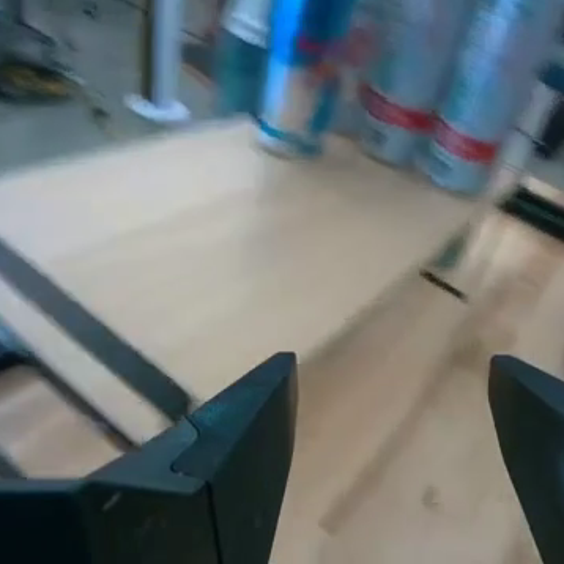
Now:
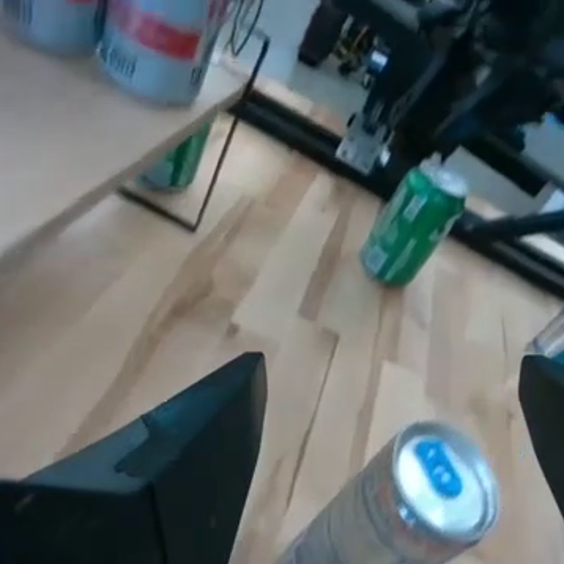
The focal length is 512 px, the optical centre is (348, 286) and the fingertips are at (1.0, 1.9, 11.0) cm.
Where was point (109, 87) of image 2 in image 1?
[427, 185]
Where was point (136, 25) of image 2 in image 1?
[453, 142]
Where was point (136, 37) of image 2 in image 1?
[451, 149]
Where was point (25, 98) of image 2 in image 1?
[383, 196]
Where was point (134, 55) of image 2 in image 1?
[449, 162]
